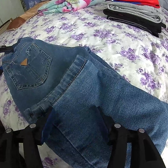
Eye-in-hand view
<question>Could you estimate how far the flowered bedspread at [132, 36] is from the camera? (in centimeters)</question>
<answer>about 22.1 centimeters</answer>
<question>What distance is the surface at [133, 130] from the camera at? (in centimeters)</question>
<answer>about 7.0 centimeters</answer>
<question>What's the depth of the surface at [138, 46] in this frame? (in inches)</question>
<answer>about 7.7 inches</answer>
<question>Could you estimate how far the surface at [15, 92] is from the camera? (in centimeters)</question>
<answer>about 13.3 centimeters</answer>
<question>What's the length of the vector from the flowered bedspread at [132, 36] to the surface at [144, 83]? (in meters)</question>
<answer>about 0.168 meters</answer>
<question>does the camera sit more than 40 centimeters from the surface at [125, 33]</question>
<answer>nope</answer>
